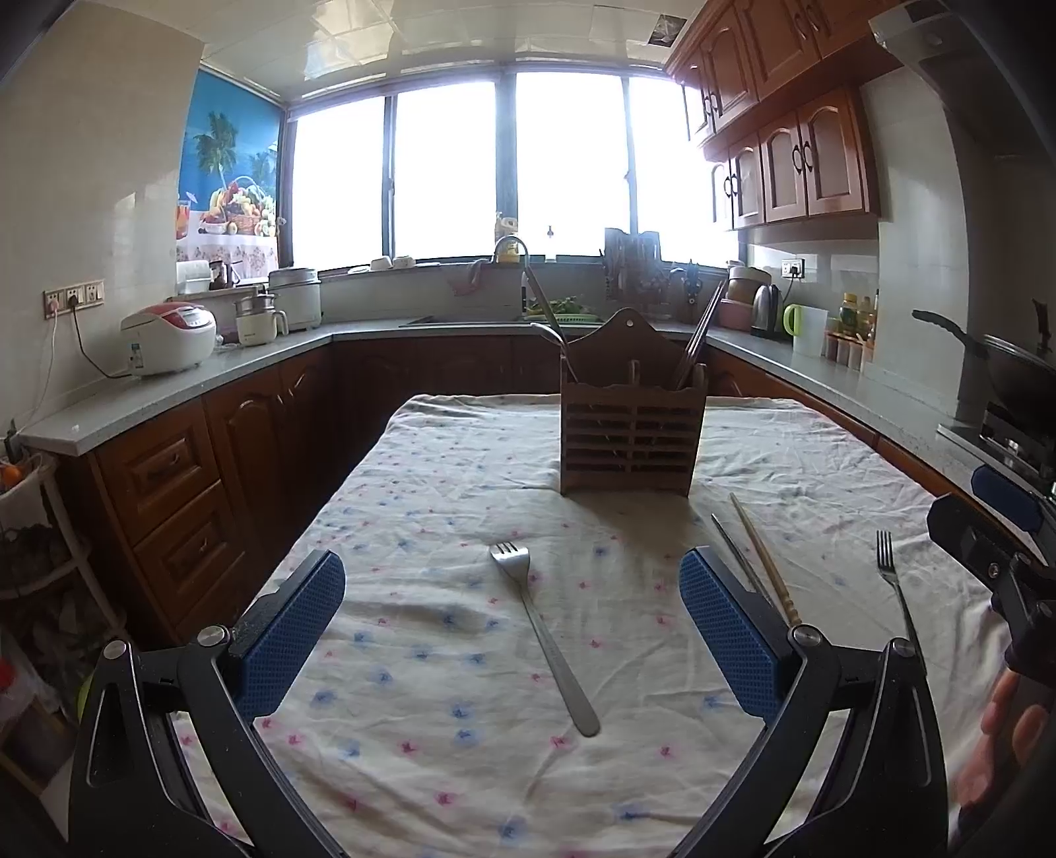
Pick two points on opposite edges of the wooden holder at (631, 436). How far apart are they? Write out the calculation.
Physical size ≈ 18.9 cm
Edges: (632, 490), (634, 311)
Size in the image = √((634 - 632)² + (490 - 311)²) = 179 px
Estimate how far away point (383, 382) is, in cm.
151.0
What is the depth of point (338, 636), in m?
0.231
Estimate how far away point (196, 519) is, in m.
0.779
